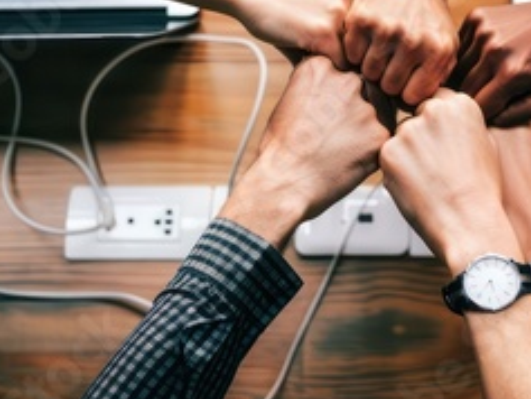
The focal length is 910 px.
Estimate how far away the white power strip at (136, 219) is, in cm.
106.9
